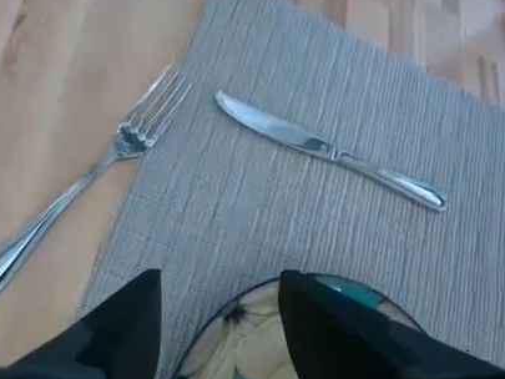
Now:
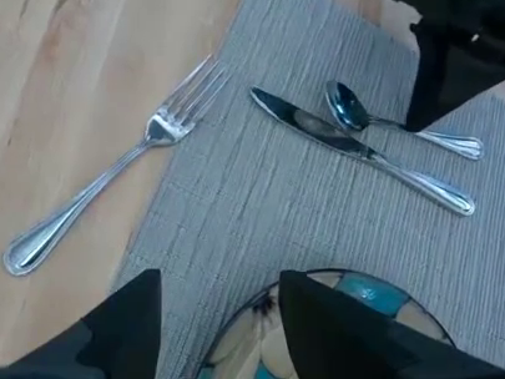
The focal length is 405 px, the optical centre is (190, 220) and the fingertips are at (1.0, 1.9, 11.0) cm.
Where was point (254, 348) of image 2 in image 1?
[228, 358]
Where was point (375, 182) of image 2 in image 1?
[347, 183]
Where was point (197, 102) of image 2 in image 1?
[161, 114]
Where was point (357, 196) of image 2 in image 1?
[329, 198]
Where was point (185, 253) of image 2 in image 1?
[154, 266]
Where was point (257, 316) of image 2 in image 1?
[229, 325]
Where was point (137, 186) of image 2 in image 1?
[103, 200]
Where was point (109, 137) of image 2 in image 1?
[73, 153]
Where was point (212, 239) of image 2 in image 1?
[182, 250]
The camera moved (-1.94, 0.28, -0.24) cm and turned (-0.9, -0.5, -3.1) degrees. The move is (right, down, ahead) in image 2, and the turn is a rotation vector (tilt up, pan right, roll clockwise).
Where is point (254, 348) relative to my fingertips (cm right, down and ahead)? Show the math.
Match in image 1: (228, 358)
Lens distortion: small
Corrected for the turn = (228, 358) rotated by (0.9, 0.5, 3.1) degrees = (224, 353)
Disparity in x = 224 - 254 = -30 px
Pixels from centre = 224 - 190 = 34 px
Depth = (focal length × move right - pixels from centre × move ahead) / disparity = (405 × (-1.94) - 34 × (-0.24)) / (-30) = (-785.7 - (-8.16)) / (-30) = -777.54 / (-30) = 25.9 cm
Right of the camera = (x - centre x) × depth / focal length = (254 - 190) × 25.9 / 405 = 4.1 cm
Down from the camera = (y - centre y) × depth / focal length = (348 - 220) × 25.9 / 405 = 8.2 cm
Offset = (right, down, depth) - fingertips = (4.1, 8.2, 25.9) - (1.0, 1.9, 11.0) = (3.1, 6.3, 14.9) cm
Between the fingers? no
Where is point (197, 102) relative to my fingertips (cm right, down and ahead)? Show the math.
Match in image 1: (161, 114)
Lens distortion: small
Corrected for the turn = (161, 114) rotated by (0.9, 0.5, 3.1) degrees = (170, 106)
Disparity in x = 170 - 197 = -27 px
Pixels from centre = 170 - 190 = -20 px
Depth = (focal length × move right - pixels from centre × move ahead) / disparity = (405 × (-1.94) - (-20) × (-0.24)) / (-27) = (-785.7 - 4.8) / (-27) = -790.5 / (-27) = 29.3 cm
Right of the camera = (x - centre x) × depth / focal length = (197 - 190) × 29.3 / 405 = 0.5 cm
Down from the camera = (y - centre y) × depth / focal length = (102 - 220) × 29.3 / 405 = -8.5 cm
Offset = (right, down, depth) - fingertips = (0.5, -8.5, 29.3) - (1.0, 1.9, 11.0) = (-0.5, -10.4, 18.3) cm
Between the fingers? no
